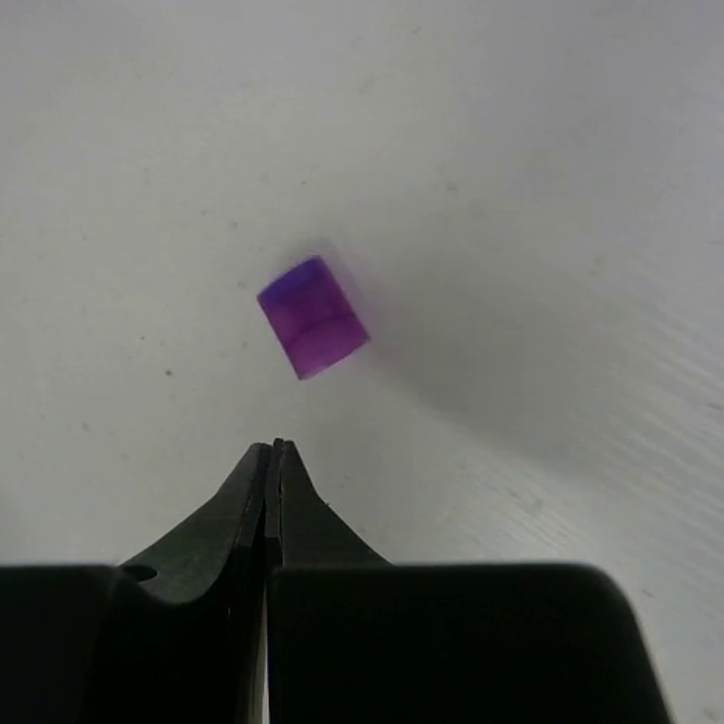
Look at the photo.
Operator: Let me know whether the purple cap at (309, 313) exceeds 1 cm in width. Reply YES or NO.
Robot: YES
